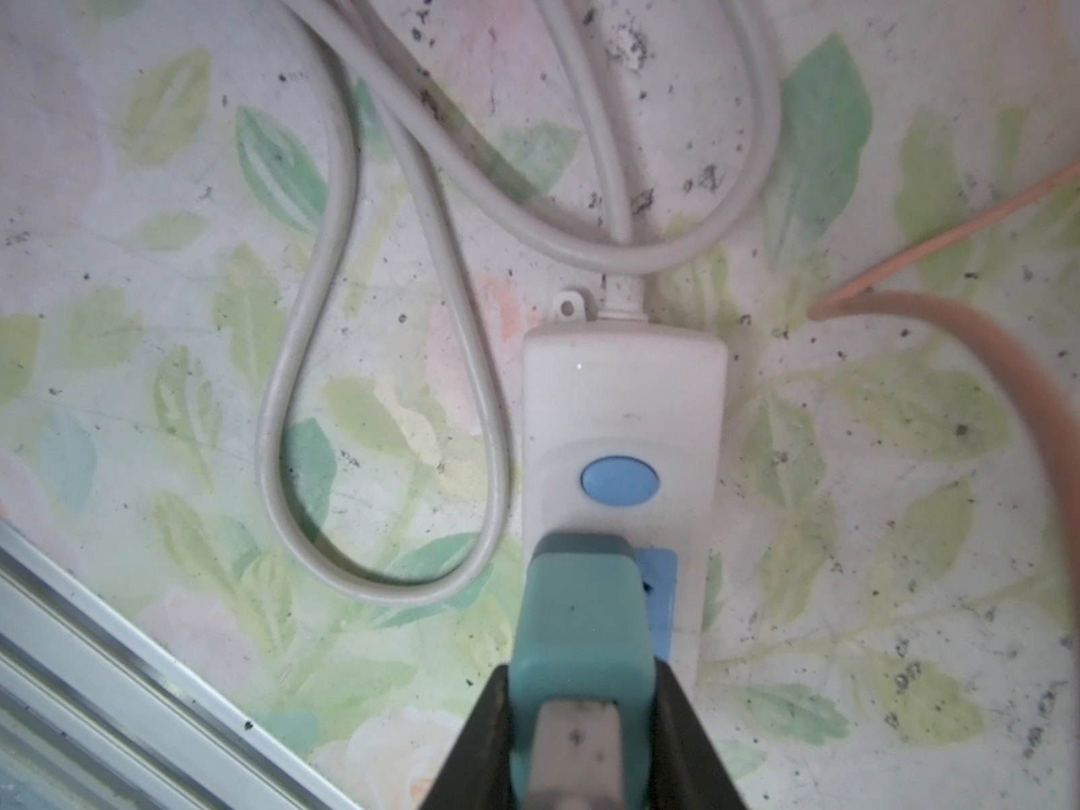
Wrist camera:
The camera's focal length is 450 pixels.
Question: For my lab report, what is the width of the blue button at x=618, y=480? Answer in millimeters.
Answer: 13 mm

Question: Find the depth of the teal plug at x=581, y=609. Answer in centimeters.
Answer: 8.8 cm

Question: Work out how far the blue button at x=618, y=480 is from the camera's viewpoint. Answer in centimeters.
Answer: 11.3 cm

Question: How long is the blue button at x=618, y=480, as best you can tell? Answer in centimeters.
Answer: 2.0 cm

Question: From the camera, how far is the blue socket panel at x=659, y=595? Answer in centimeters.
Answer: 12.2 cm

